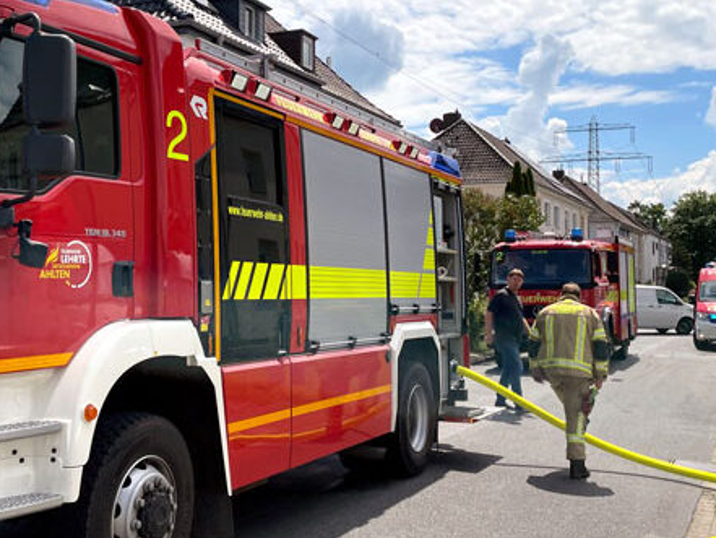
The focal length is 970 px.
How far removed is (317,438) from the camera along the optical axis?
257 inches

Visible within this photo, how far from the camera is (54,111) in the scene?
3988mm

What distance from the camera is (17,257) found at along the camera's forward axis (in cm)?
409

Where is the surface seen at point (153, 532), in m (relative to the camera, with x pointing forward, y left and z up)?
(4.76, 1.02, -1.31)

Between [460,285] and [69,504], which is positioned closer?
[69,504]

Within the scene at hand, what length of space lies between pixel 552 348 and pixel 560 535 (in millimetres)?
2551

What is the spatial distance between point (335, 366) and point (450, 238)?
133 inches

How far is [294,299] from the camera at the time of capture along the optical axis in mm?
6292

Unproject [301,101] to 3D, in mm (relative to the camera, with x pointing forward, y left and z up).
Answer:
(6747, 396, 1157)

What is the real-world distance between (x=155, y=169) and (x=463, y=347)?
18.6 ft

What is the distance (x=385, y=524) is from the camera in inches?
270

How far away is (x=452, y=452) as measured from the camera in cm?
986

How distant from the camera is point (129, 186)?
4.82 meters

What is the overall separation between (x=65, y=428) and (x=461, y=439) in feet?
23.2

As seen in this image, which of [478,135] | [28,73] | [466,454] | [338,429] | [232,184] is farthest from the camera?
[478,135]

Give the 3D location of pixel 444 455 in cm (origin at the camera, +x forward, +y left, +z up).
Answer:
(969, -85, -185)

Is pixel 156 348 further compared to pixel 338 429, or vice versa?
pixel 338 429

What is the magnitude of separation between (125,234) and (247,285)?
3.73 ft

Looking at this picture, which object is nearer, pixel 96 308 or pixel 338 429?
pixel 96 308

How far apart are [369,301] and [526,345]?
23.4 feet

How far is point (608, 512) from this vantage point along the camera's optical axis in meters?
7.41

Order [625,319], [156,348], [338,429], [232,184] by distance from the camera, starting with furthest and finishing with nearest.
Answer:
[625,319], [338,429], [232,184], [156,348]

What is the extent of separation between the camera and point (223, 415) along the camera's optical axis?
17.4ft
